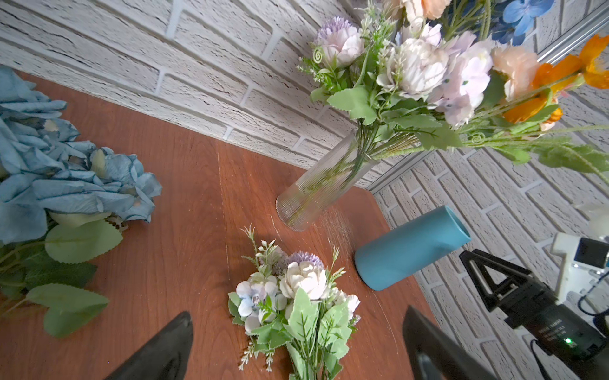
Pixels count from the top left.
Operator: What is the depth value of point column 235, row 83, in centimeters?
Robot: 38.9
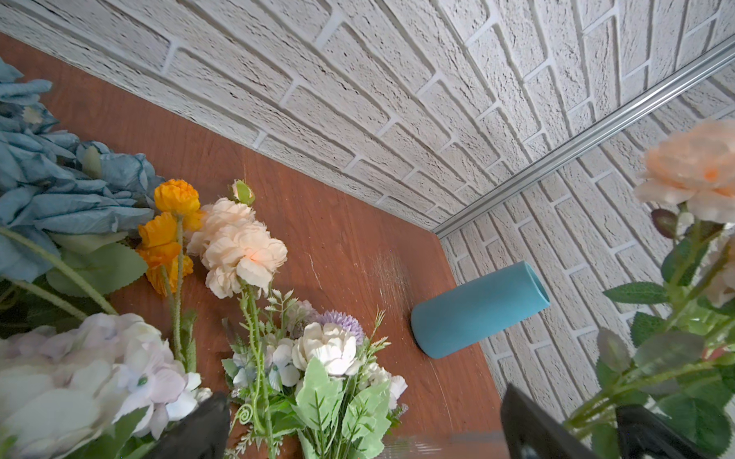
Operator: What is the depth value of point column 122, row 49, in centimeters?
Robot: 32.0
